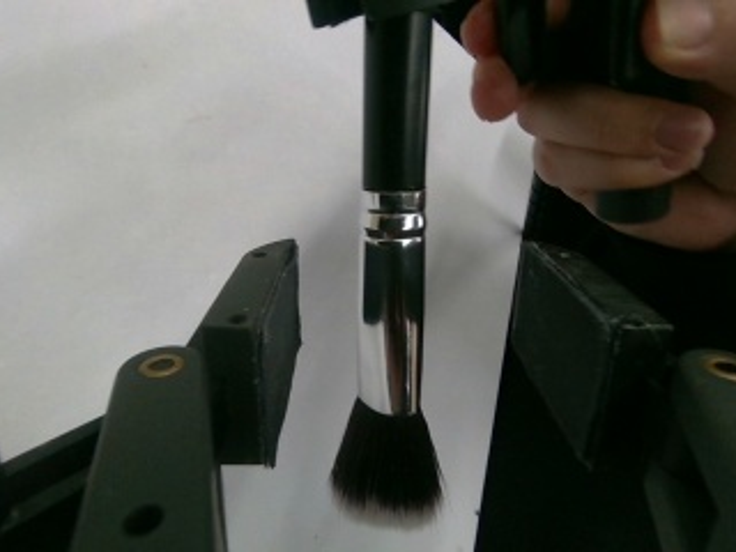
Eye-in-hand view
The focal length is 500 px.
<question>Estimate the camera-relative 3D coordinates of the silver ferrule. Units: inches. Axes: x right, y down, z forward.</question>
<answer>0.3, -0.5, 4.0</answer>
